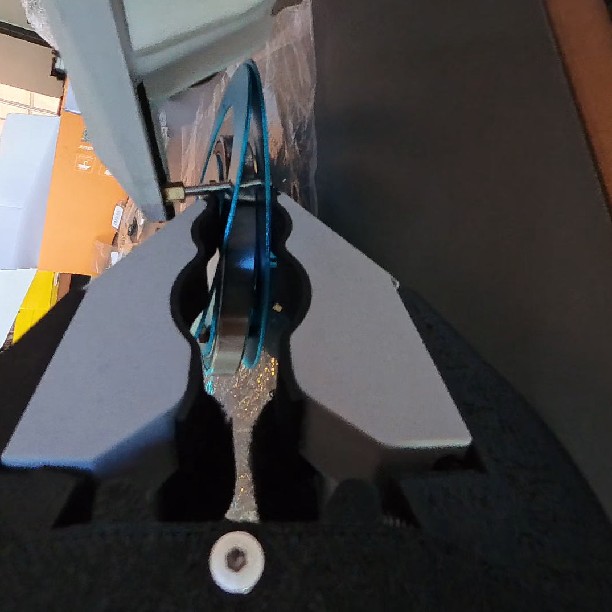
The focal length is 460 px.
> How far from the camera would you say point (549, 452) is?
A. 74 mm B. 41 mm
A
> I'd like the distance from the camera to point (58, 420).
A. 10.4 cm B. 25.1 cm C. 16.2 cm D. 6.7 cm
D
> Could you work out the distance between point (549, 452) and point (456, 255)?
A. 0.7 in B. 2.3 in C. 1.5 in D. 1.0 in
B
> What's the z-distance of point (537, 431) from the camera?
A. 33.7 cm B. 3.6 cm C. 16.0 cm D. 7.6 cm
D
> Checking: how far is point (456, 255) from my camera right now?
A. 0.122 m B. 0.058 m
A
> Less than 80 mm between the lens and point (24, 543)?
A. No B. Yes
B
